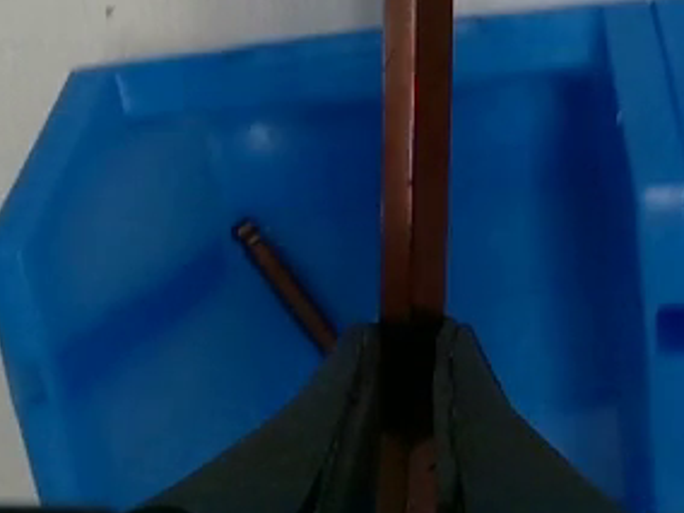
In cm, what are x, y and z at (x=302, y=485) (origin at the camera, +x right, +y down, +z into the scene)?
(-0.3, 2.0, 8.5)

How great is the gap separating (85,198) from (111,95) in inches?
1.32

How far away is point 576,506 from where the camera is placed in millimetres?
78

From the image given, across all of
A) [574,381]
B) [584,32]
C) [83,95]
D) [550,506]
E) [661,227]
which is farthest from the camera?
[574,381]

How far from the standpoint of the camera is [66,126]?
24.4 centimetres

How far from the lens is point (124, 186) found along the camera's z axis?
0.258m

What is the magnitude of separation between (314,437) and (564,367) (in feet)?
0.724

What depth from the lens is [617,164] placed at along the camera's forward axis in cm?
21.1

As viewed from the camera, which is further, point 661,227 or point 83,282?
point 83,282

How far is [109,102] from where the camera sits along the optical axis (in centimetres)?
25.6

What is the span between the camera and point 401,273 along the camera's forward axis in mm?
134

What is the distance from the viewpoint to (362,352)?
0.422 ft

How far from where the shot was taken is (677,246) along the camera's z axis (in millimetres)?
181

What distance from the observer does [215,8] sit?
0.988ft

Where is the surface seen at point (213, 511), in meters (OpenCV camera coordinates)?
(-0.010, 0.021, 0.078)

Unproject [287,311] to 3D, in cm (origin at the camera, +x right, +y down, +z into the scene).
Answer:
(-1.7, 1.8, 32.1)

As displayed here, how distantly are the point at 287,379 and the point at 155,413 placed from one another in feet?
0.235

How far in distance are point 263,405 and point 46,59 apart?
0.136 m

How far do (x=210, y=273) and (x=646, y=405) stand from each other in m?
0.155

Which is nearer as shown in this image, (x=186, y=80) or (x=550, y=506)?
(x=550, y=506)

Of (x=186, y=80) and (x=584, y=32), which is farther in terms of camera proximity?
(x=186, y=80)

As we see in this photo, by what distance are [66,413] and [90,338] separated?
0.020 meters

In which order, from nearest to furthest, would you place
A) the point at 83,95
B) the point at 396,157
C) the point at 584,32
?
the point at 396,157 → the point at 584,32 → the point at 83,95
